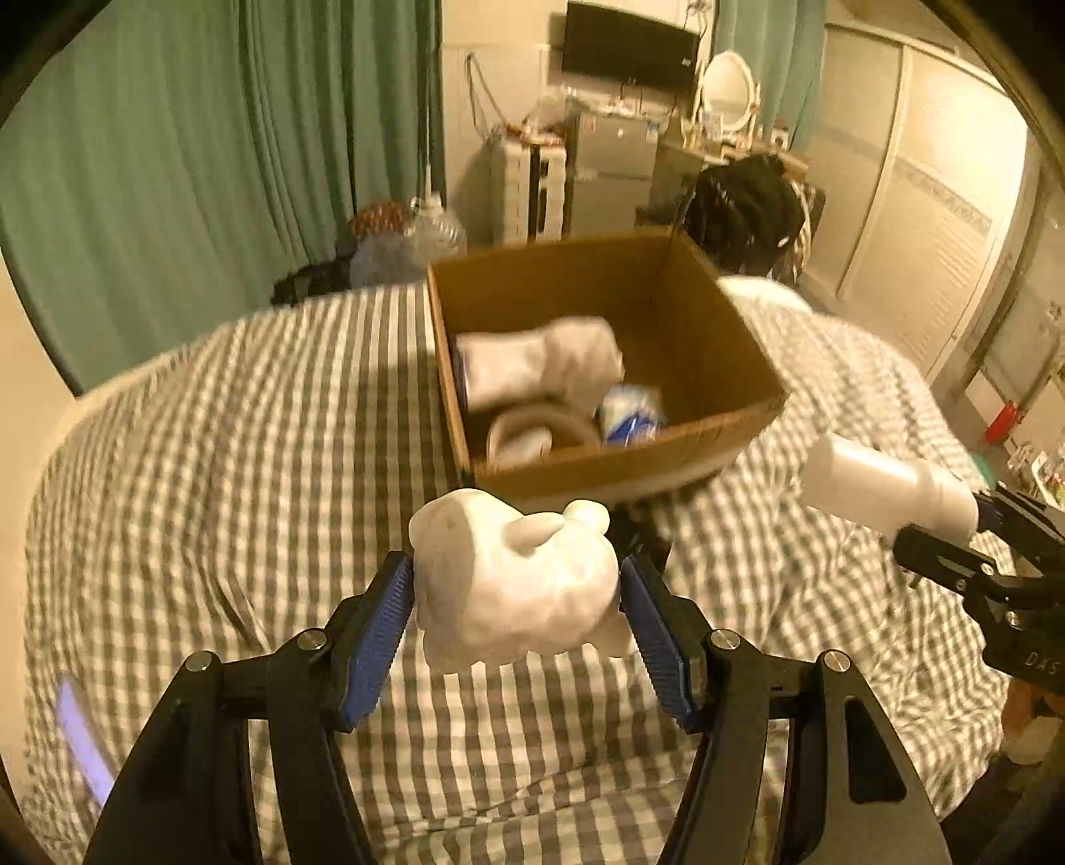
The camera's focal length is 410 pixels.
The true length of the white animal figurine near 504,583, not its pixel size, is 5.5 centimetres.
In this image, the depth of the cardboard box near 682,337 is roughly 28.1 centimetres.
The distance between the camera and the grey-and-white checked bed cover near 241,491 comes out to 22.2 centimetres.
